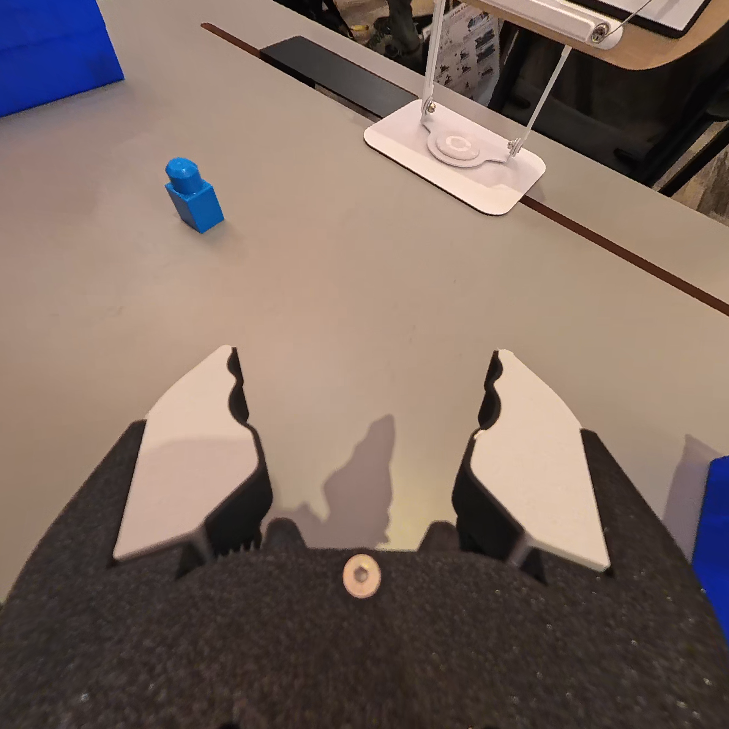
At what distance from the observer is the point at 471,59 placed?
1320 mm

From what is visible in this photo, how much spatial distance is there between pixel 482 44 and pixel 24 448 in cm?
190.5

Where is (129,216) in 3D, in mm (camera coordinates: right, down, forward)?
(-243, -153, 317)

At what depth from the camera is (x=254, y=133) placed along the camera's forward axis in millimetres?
399

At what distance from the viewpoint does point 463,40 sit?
1.269m

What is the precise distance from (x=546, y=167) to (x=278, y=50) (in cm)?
46.6

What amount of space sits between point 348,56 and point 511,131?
0.306m

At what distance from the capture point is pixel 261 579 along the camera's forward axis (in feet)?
0.158

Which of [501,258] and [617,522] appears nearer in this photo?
[617,522]

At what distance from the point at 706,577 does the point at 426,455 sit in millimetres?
207

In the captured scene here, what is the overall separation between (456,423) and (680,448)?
20.2cm

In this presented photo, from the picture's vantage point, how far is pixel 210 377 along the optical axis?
0.327ft

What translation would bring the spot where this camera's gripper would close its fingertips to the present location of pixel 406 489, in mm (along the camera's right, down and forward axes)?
(31, 104, 87)

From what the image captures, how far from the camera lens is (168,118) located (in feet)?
1.288

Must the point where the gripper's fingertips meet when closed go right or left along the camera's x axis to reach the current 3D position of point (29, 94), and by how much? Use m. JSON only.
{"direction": "left", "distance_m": 0.396}

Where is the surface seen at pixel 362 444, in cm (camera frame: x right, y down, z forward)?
(-0.2, 6.3, 24.2)

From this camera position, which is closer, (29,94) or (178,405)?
(178,405)

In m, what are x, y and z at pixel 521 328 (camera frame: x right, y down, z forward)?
(0.159, -0.037, 0.308)

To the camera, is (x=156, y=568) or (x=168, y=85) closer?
(x=156, y=568)

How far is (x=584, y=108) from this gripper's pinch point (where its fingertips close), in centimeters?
112.2

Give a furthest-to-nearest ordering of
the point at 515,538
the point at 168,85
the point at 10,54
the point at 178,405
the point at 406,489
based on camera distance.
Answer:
1. the point at 168,85
2. the point at 10,54
3. the point at 406,489
4. the point at 178,405
5. the point at 515,538

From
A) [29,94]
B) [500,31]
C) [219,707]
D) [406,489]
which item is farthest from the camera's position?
[500,31]

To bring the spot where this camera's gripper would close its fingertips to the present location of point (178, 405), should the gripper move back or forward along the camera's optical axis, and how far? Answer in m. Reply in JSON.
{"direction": "back", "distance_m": 0.055}

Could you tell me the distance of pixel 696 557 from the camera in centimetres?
22.8

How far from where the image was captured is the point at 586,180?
433mm

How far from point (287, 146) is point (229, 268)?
21.2cm

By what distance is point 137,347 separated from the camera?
0.257 meters
